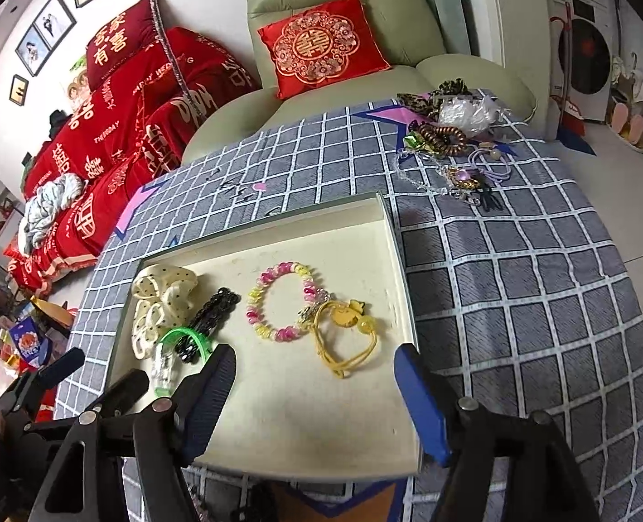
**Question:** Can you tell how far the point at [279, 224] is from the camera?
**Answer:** About 25.7 centimetres.

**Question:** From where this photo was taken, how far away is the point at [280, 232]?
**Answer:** About 26.5 centimetres.

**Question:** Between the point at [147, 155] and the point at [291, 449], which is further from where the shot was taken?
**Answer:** The point at [147, 155].

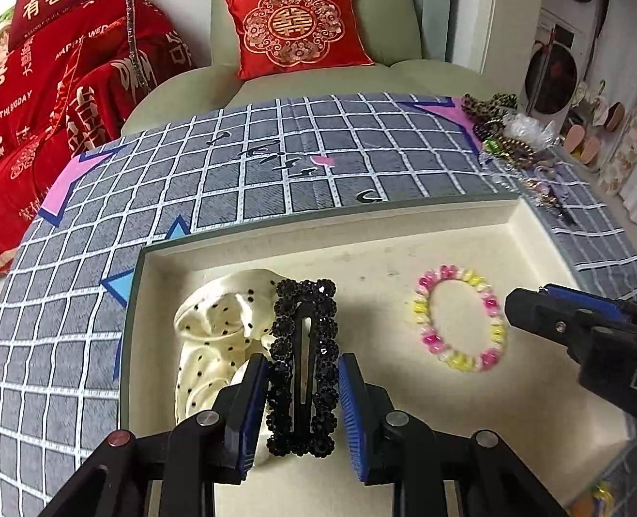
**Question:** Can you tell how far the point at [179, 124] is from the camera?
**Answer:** About 35.6 centimetres.

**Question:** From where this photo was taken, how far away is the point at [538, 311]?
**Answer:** About 10.7 centimetres.

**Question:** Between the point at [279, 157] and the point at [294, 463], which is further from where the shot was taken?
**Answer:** The point at [279, 157].

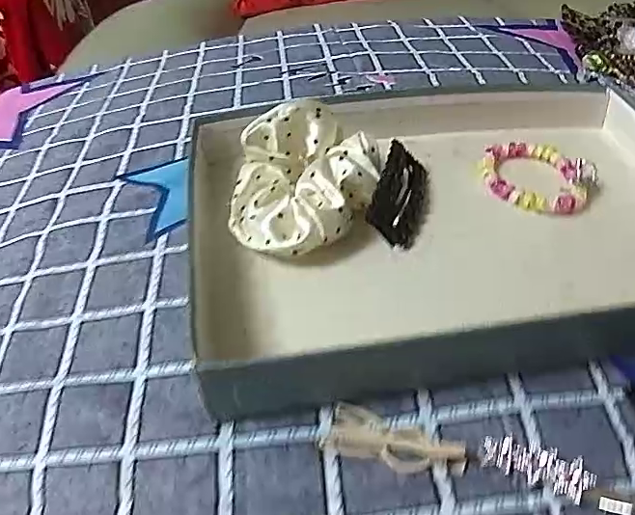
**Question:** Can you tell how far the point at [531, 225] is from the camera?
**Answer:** About 30.6 centimetres.

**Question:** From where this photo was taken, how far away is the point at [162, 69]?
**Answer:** About 55.3 centimetres.

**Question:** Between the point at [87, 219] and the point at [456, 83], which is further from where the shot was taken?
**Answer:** The point at [456, 83].

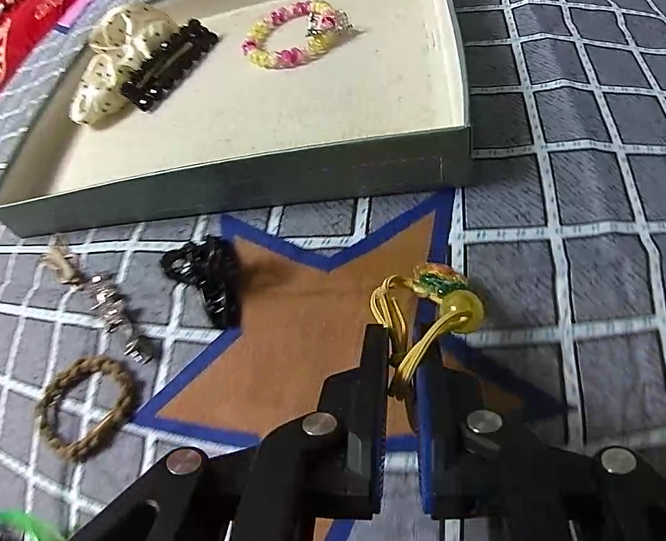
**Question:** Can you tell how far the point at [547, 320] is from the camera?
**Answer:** About 14.1 centimetres.

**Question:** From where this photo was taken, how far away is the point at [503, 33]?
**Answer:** About 21.6 centimetres.

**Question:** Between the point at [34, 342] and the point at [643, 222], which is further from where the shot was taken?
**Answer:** The point at [34, 342].

